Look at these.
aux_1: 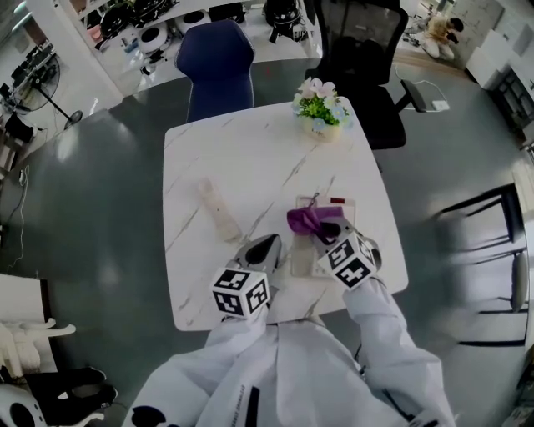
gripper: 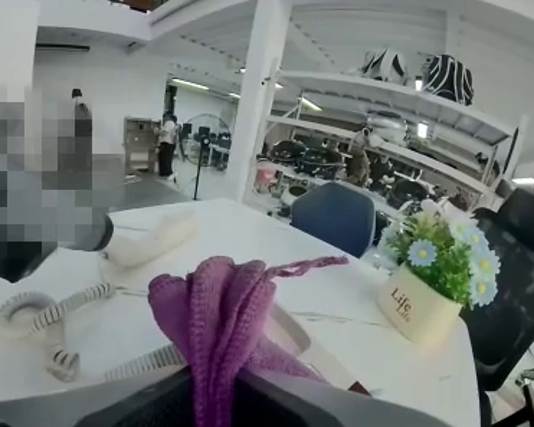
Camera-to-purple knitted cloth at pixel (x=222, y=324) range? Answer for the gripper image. approx. 0.3ft
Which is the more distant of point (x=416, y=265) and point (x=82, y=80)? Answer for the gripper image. point (x=82, y=80)
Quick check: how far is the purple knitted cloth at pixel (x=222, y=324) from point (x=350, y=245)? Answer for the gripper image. approx. 3.4ft
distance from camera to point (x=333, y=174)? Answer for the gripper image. approx. 6.3ft
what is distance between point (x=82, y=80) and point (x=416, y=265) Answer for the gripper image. approx. 16.6ft
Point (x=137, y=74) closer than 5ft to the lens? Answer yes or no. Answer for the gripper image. no
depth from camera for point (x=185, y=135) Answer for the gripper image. approx. 14.0ft
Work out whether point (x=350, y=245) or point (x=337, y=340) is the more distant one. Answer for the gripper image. point (x=350, y=245)
